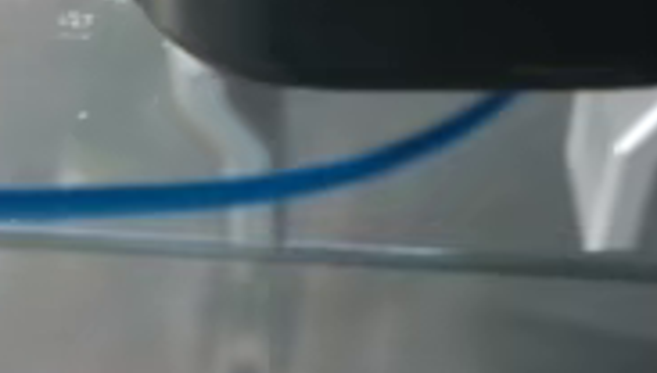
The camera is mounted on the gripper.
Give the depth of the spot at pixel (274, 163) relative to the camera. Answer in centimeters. 19.6
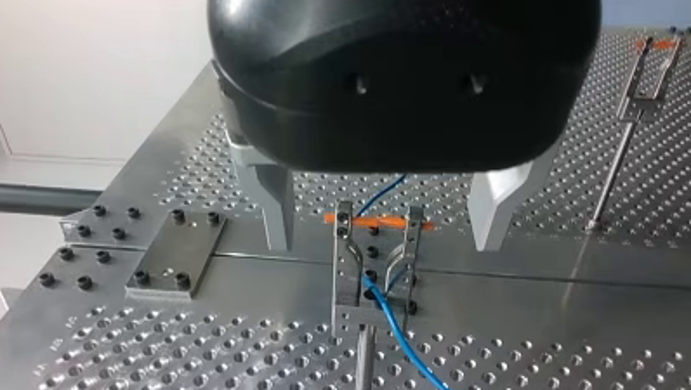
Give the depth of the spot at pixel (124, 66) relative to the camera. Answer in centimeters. 162.4
